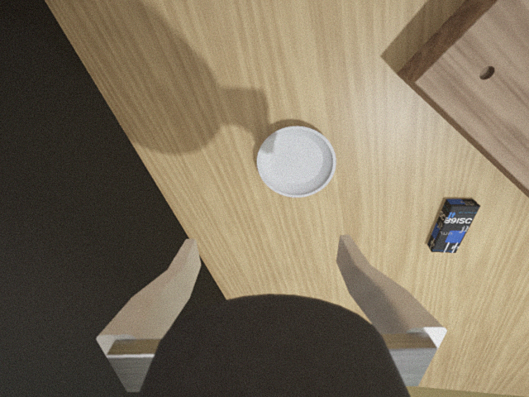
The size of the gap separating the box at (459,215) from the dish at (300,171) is 116 mm.
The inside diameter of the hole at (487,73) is 7 mm.
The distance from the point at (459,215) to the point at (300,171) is 159 mm.
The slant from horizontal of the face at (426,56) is 90 deg.
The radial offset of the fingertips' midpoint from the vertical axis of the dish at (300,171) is 10 mm.
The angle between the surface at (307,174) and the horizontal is 0 deg.
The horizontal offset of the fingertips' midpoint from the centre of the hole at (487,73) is 146 mm.
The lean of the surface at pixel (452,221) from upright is 90 deg.
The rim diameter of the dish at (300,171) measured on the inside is 70 mm.
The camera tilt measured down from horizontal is 54 deg.
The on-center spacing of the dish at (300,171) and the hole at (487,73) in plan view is 137 mm.
